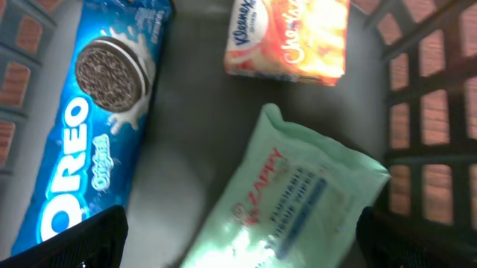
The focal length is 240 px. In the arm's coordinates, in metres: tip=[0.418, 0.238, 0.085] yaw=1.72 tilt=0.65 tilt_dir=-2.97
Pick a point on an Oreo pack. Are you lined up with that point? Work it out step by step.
Oreo pack: pixel (95, 137)
Going straight down, the gripper lands at: (239, 208)
Offset right in the picture: about -0.086 m
Offset up in the picture: about 0.040 m
Picture right, in the arm's axes = (cos(yaw), sin(yaw)) = (cos(1.72), sin(1.72)) = (-0.149, 0.989)
Picture up, in the arm's axes = (-sin(yaw), cos(yaw)) = (-0.989, -0.149)
Move = offset right * picture right + offset up * picture up = -0.086 * (-0.149, 0.989) + 0.040 * (-0.989, -0.149) = (-0.027, -0.091) m
New position = tip + move = (0.418, 0.238) + (-0.027, -0.091) = (0.391, 0.147) m
Distance to move = sqrt((-0.027)^2 + (-0.091)^2) = 0.095 m
Lined up (within 0.02 m)? 0.095 >= 0.02, so no
